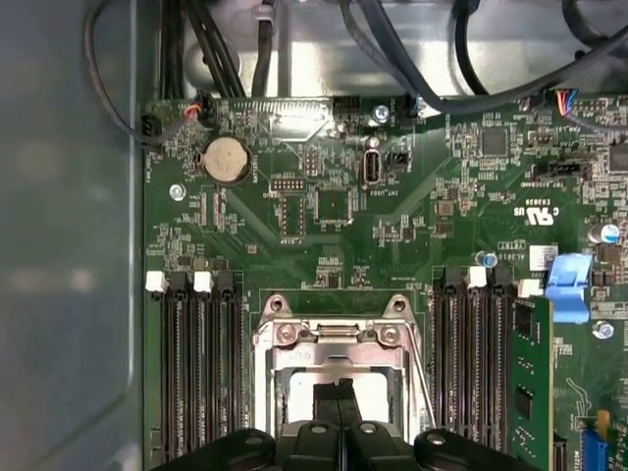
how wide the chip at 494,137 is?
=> 1.2 cm
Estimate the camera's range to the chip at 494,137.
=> 17.8 cm
